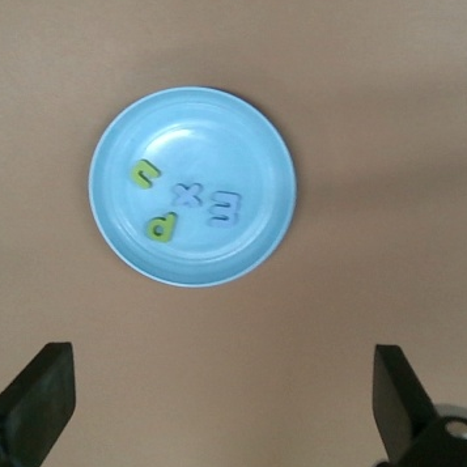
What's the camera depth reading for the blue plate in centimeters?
51.2
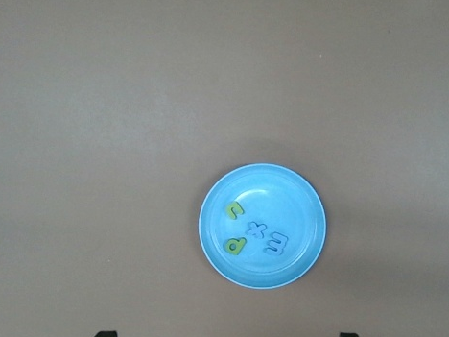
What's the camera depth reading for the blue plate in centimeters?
60.2
